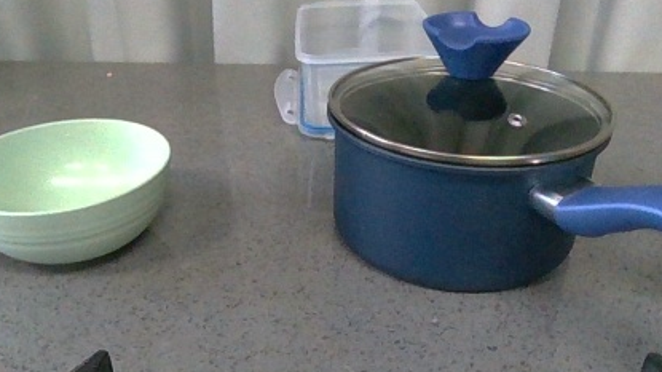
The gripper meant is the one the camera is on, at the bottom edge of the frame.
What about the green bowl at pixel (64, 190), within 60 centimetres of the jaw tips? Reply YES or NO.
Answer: YES
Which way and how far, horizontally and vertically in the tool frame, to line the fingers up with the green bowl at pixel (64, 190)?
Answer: 18.6 centimetres left, 13.6 centimetres down
